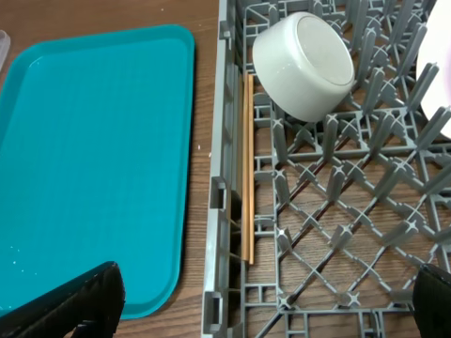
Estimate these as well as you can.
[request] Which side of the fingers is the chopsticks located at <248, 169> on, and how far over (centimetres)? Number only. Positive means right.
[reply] -2.3
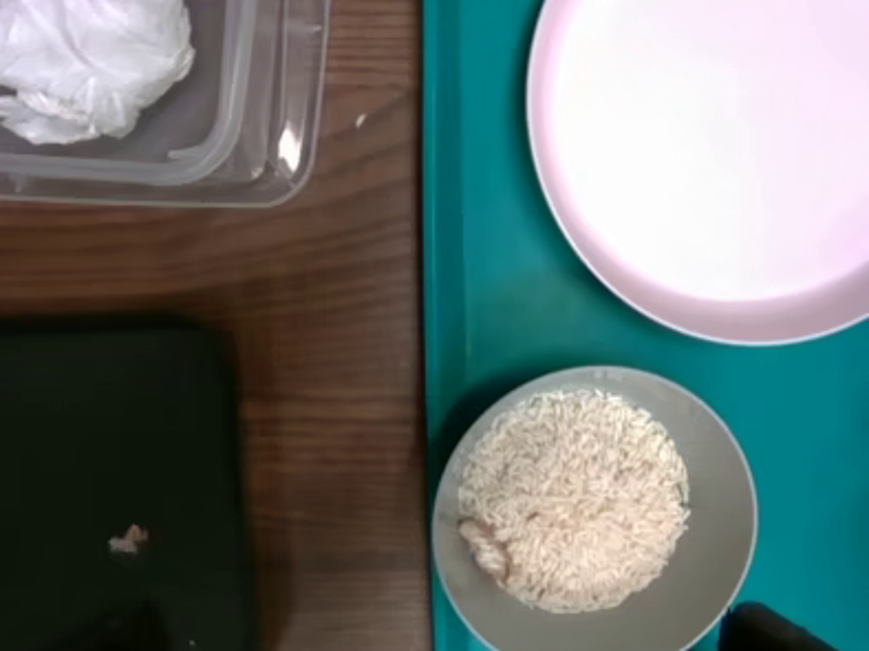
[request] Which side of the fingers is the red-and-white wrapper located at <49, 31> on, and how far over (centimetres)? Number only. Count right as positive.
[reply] -13.0
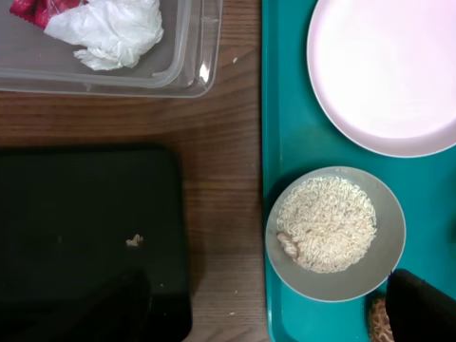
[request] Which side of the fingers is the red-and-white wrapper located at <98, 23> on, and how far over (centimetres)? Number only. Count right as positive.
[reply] -13.0
